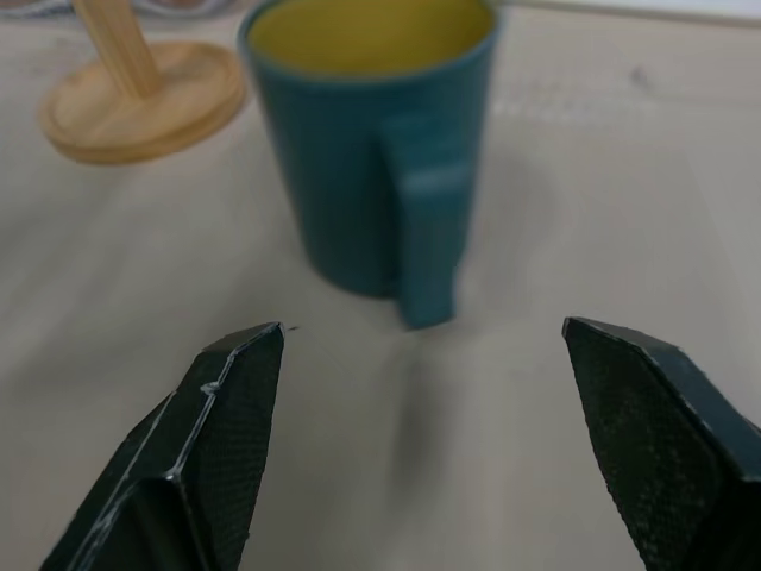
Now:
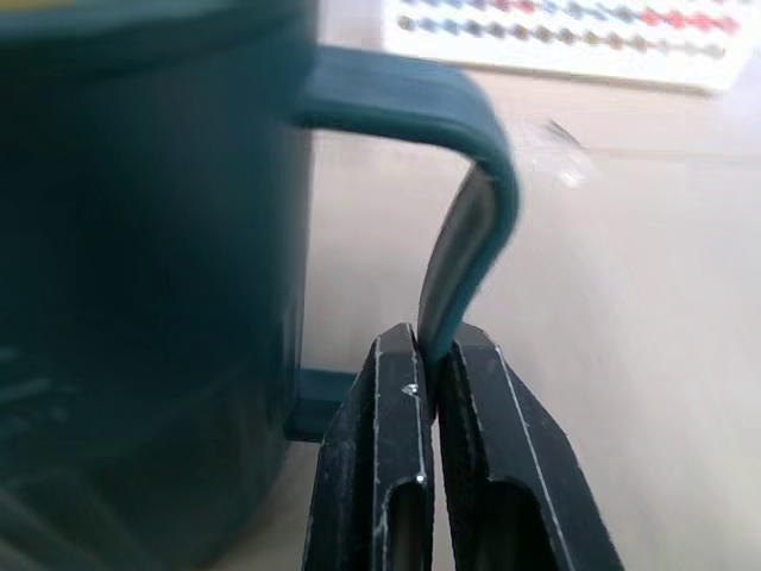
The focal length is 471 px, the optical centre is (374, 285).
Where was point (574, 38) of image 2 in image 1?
out of view
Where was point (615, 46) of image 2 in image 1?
out of view
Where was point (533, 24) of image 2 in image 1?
out of view
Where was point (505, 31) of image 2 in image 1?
out of view
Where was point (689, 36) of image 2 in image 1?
out of view
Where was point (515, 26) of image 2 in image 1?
out of view
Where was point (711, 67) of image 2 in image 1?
out of view
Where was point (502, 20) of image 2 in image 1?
out of view
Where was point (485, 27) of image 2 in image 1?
out of view
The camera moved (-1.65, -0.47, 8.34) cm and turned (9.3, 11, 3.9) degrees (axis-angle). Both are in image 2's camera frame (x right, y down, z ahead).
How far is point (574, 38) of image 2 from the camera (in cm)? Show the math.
In image 1: out of view, so can't triangulate
Depth by eye ≈ 28.9 cm
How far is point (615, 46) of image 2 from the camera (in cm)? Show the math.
In image 1: out of view, so can't triangulate
Depth by eye ≈ 29.0 cm
